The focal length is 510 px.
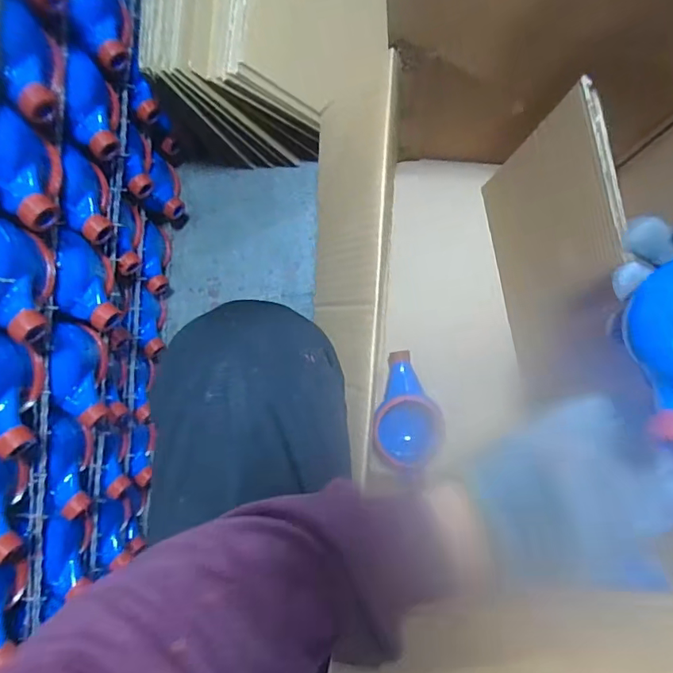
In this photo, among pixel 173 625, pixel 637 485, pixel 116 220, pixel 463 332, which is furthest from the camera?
pixel 463 332

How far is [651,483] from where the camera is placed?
0.302 metres

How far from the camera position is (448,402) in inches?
24.85

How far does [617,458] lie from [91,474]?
0.467 meters

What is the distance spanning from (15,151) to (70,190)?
8.1cm

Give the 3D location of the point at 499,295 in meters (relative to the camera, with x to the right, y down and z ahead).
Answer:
(0.200, -0.050, 0.619)

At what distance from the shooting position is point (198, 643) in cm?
21.8

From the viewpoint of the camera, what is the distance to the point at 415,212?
631 millimetres

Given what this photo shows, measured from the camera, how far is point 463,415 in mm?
629

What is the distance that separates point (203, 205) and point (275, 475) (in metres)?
0.453

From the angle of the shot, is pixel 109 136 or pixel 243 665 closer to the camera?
pixel 243 665

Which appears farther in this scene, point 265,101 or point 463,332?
point 463,332

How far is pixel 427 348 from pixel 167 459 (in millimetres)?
375

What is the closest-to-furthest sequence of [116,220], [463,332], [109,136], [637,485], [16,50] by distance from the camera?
[637,485] < [16,50] < [109,136] < [116,220] < [463,332]

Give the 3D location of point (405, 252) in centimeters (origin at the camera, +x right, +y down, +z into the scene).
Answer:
(8.6, -10.5, 63.5)

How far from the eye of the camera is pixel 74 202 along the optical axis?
0.443 m

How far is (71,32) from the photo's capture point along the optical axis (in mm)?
420

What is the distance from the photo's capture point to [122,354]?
580 millimetres

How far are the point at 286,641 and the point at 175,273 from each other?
540 mm

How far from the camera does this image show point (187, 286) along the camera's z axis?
2.232ft

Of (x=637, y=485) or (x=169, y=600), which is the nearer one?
(x=169, y=600)

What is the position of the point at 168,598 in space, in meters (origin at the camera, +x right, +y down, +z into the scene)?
(-0.075, 0.117, 0.225)

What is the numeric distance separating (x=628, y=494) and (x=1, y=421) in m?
0.429
